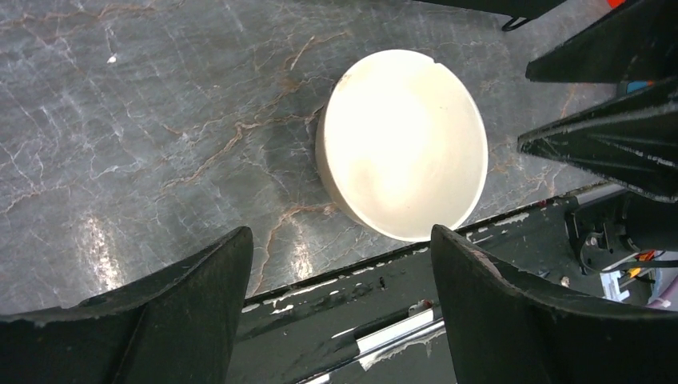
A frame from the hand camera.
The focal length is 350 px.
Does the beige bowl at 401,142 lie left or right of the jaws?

right

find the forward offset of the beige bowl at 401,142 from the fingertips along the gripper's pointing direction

About 4.7 inches along the axis.

